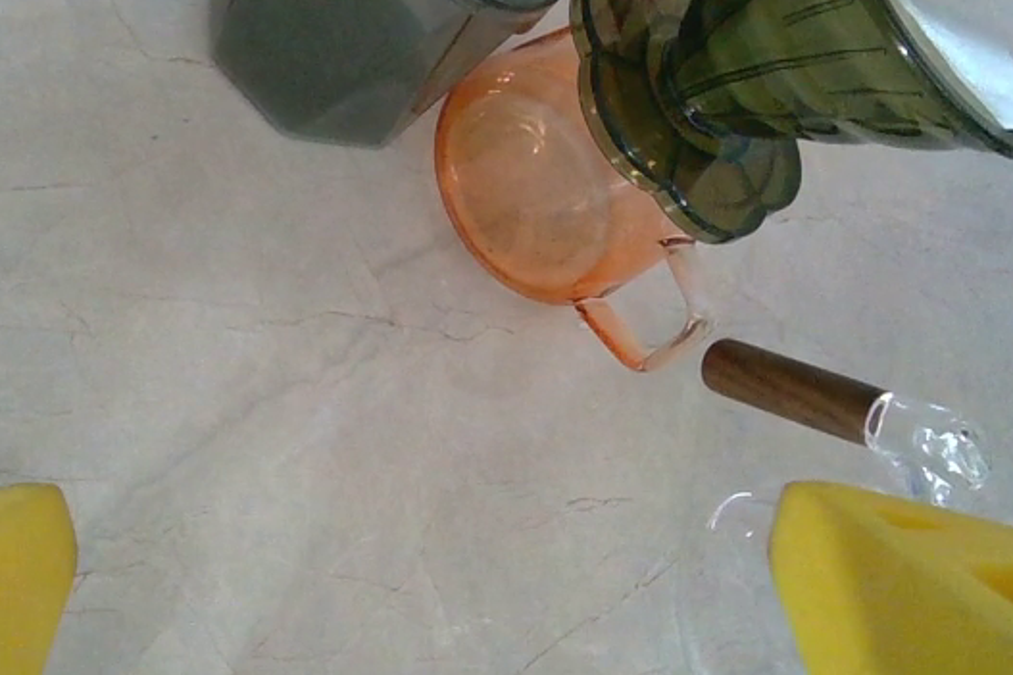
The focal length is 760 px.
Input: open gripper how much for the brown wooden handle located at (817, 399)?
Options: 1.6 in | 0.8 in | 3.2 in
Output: 0.8 in
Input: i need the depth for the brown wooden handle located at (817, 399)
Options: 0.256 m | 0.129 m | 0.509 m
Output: 0.256 m
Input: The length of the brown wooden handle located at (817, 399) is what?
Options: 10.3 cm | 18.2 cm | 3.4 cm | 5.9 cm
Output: 5.9 cm
